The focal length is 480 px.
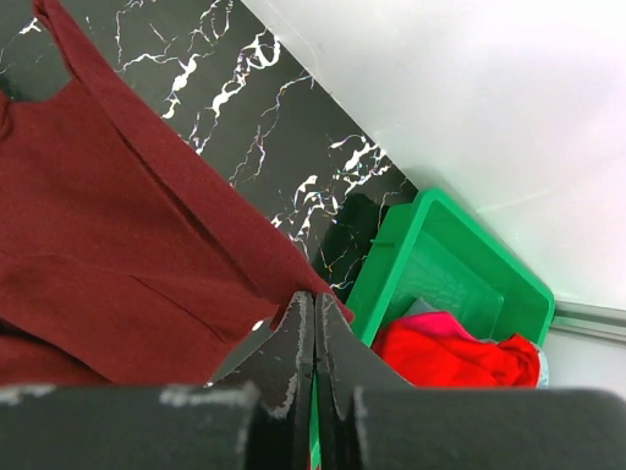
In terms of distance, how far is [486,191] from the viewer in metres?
0.446

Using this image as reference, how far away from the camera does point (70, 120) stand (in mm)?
293

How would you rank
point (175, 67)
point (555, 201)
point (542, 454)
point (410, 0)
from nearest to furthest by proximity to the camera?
point (542, 454) < point (410, 0) < point (175, 67) < point (555, 201)

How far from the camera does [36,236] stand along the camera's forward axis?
0.292m

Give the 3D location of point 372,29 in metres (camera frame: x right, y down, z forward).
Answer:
(0.043, -0.148, 0.346)

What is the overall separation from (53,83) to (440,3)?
10.20 inches

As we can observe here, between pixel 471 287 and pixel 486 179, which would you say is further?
pixel 471 287

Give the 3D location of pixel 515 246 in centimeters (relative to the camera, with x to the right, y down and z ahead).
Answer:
(21.5, 1.2, 50.5)

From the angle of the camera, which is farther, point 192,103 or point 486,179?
point 486,179

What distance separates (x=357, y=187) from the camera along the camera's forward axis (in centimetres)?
46.5

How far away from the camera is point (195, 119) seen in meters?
0.376

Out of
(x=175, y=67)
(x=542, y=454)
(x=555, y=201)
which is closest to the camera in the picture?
(x=542, y=454)

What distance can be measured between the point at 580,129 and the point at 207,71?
0.910ft

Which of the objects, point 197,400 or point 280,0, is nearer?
point 197,400

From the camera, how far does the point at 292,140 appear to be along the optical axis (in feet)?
1.392

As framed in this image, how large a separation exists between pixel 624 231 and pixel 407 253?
0.177 meters

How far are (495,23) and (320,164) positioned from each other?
197 millimetres

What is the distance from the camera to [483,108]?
0.354m

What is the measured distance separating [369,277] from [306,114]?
0.158 metres

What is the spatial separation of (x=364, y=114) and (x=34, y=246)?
289 millimetres

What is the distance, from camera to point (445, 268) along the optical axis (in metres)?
0.530

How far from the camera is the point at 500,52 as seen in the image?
30.2 cm

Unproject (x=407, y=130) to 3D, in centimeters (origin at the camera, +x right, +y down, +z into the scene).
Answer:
(8.5, -9.4, 43.0)
